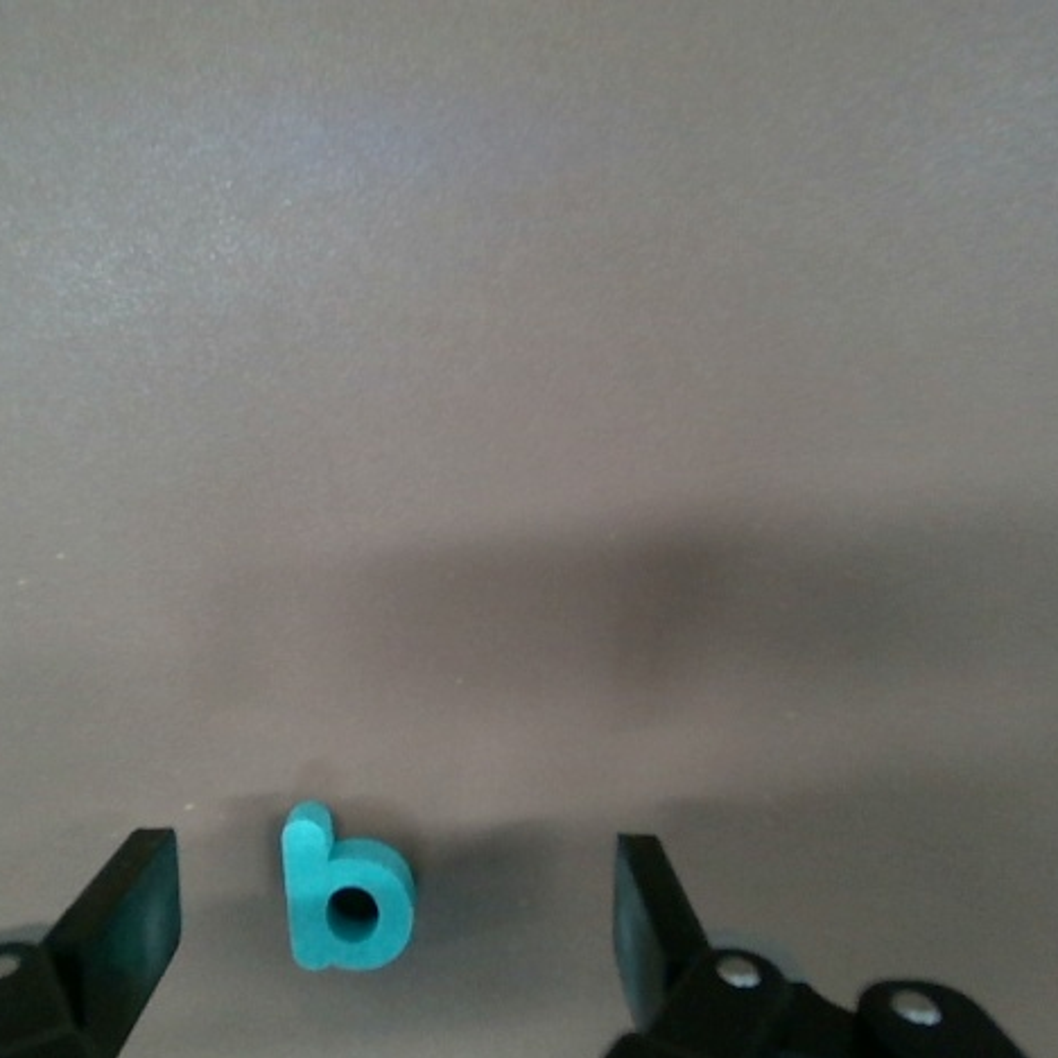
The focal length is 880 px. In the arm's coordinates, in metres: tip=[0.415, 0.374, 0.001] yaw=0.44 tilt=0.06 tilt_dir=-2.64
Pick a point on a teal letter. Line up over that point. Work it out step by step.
Teal letter: pixel (351, 887)
Going straight down, the gripper lands at: (407, 841)
Gap right in the image ≈ -0.012 m
Gap up in the image ≈ -0.010 m
Image right, in the arm's axes = (cos(yaw), sin(yaw)) = (cos(0.44), sin(0.44)) = (0.905, 0.426)
Image up, in the arm's axes = (-sin(yaw), cos(yaw)) = (-0.426, 0.905)
Move = gap right × image right + gap up × image up = -0.012 × (0.905, 0.426) + (-0.010) × (-0.426, 0.905) = (-0.007, -0.014) m
Goal = tip + move = (0.415, 0.374) + (-0.007, -0.014) = (0.408, 0.360) m
Length of the move = √((-0.007)² + (-0.014)²) = 0.016 m
Lined up before moving (within 0.02 m)? 0.016 < 0.02, so yes
